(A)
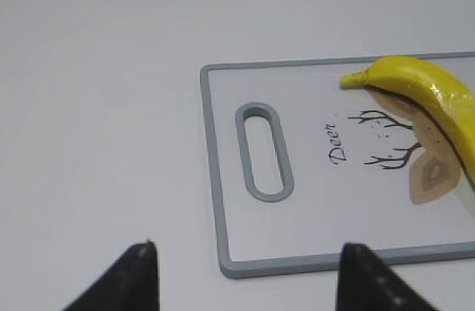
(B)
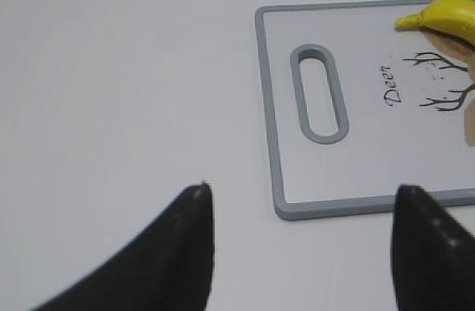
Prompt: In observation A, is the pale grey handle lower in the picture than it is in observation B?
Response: Yes.

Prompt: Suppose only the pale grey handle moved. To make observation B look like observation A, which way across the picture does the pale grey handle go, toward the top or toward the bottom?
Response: Toward the bottom.

